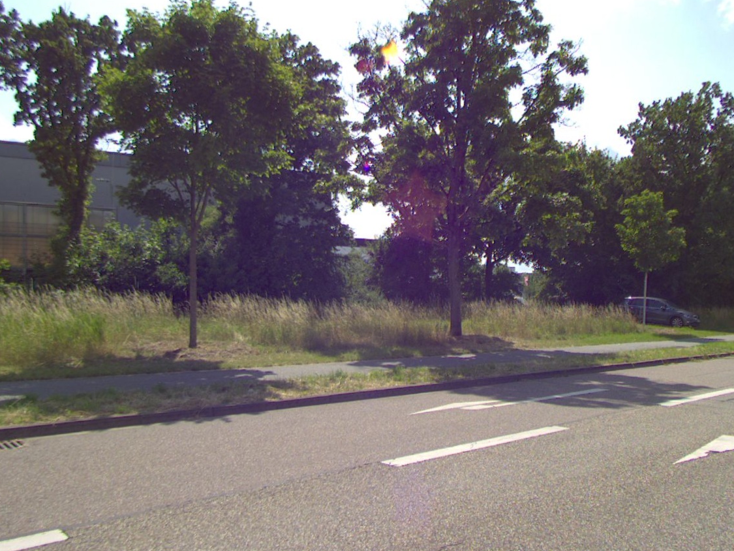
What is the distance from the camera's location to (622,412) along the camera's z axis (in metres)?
9.26

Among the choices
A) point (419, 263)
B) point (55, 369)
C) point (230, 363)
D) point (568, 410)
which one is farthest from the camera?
point (419, 263)

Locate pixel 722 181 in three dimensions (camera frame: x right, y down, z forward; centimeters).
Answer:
(2358, -593, 4331)

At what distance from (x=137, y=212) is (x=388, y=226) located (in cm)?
2777

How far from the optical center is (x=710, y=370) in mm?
15787

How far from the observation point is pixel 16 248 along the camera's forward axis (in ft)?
101

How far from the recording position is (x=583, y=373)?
1488 cm

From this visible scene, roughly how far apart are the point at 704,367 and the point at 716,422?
9143mm

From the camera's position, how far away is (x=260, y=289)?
93.6ft

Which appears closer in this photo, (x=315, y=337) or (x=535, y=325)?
(x=315, y=337)

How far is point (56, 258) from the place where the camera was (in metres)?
26.4

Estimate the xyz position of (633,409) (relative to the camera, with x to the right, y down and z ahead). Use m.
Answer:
(3.93, 1.91, 9.50)

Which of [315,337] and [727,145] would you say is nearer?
[315,337]

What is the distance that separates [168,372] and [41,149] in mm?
15351

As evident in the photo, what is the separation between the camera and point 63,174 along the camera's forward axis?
2533 centimetres

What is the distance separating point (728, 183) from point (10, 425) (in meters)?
43.1

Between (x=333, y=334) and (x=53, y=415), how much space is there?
10.2m

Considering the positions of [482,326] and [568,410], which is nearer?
[568,410]

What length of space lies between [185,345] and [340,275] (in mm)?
18025

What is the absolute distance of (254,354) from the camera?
47.4ft

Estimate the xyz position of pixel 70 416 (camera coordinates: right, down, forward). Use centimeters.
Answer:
(-353, 162, 763)

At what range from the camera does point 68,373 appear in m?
11.0

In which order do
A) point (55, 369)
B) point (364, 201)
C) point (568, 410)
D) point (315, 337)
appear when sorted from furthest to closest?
1. point (364, 201)
2. point (315, 337)
3. point (55, 369)
4. point (568, 410)
